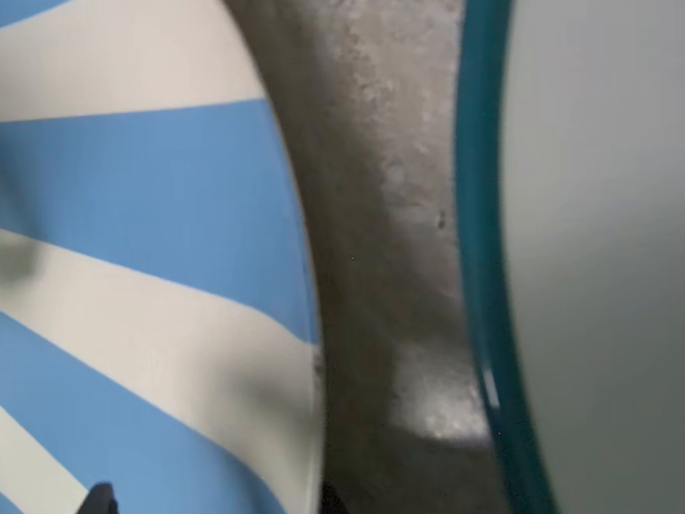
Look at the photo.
**What's the depth to the spot at 256,19? Roughly is fine.**
100mm.

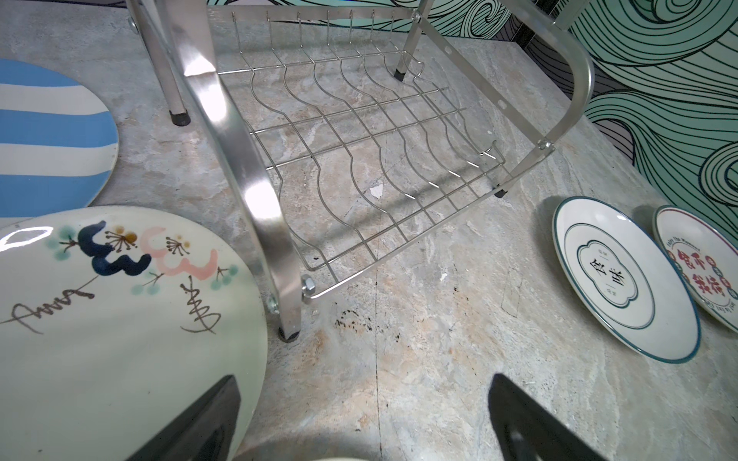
**What's the depth to the spot at 69,372? Roughly is fine.**
152mm.

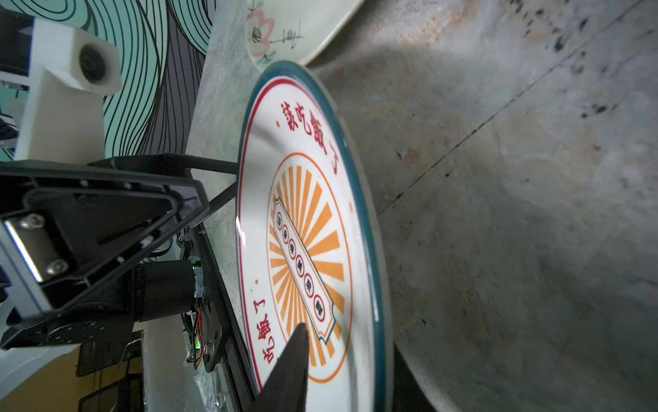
**What's the depth to the spot at 466,229? Roughly is fine.**
96mm.

